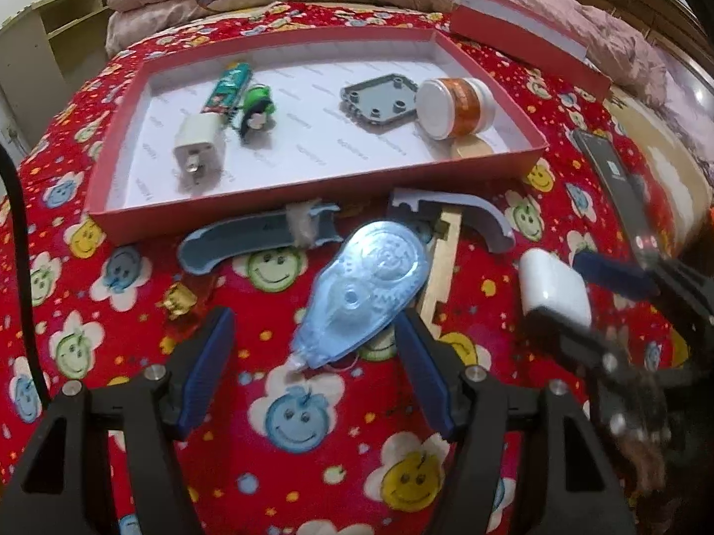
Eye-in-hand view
Tell me: the blue tape dispenser or the red smiley bedspread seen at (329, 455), which is nearer the camera?
=> The red smiley bedspread sits closer.
What would you say the width of the blue tape dispenser is in meters?
=> Just about 0.037 m.
How far away from the viewer does the grey plate seen at (379, 101) sit in meters?
=> That's 0.205 m.
